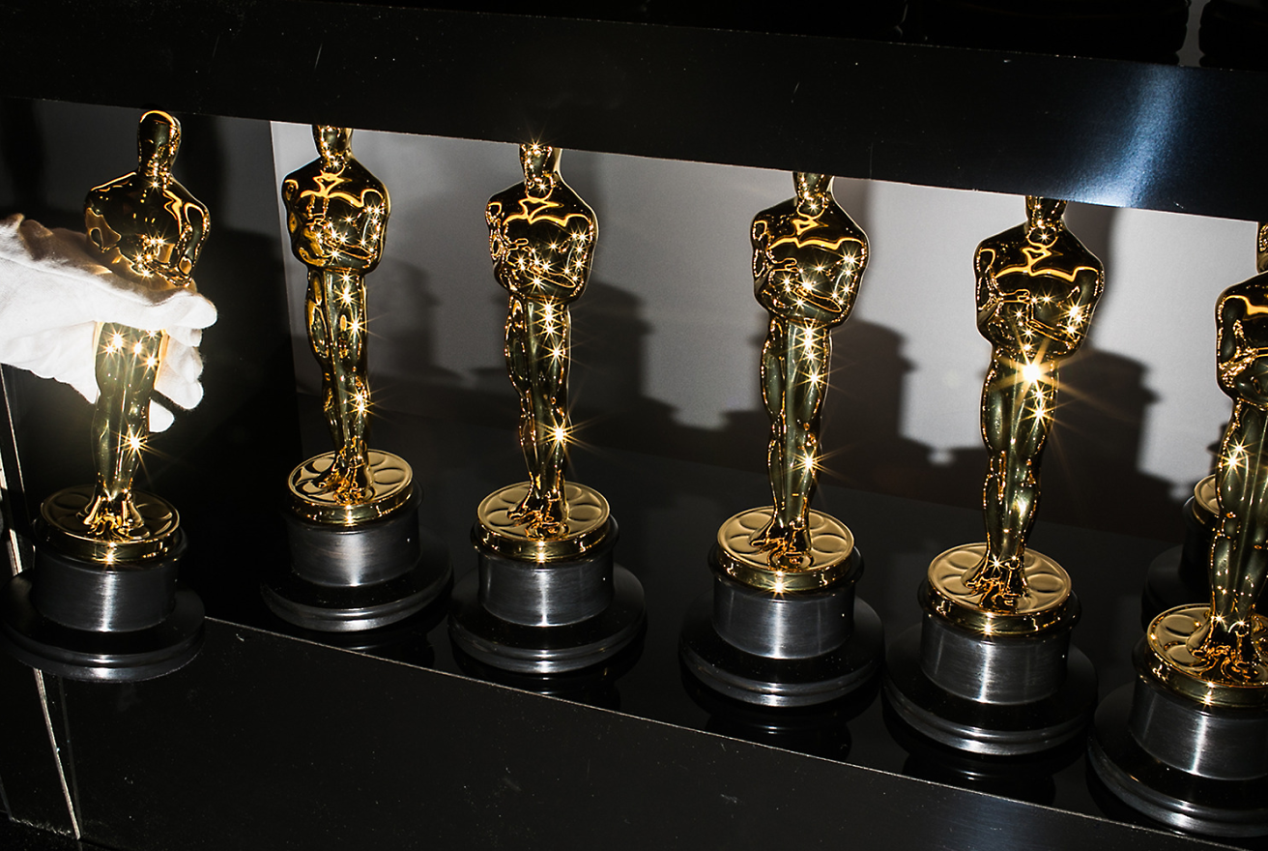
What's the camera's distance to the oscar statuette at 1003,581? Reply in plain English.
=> The distance from the camera to the oscar statuette at 1003,581 comes out to 1.22 m.
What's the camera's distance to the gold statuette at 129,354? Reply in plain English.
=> The distance from the camera to the gold statuette at 129,354 comes out to 1.27 m.
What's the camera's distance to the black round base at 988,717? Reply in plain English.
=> The distance from the camera to the black round base at 988,717 comes out to 1.22 m.
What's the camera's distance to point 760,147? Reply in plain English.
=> The distance from the camera to point 760,147 comes out to 1.04 m.
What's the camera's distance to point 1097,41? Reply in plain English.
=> The distance from the camera to point 1097,41 comes out to 1.00 m.
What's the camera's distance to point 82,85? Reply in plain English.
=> The distance from the camera to point 82,85 comes out to 1.16 m.
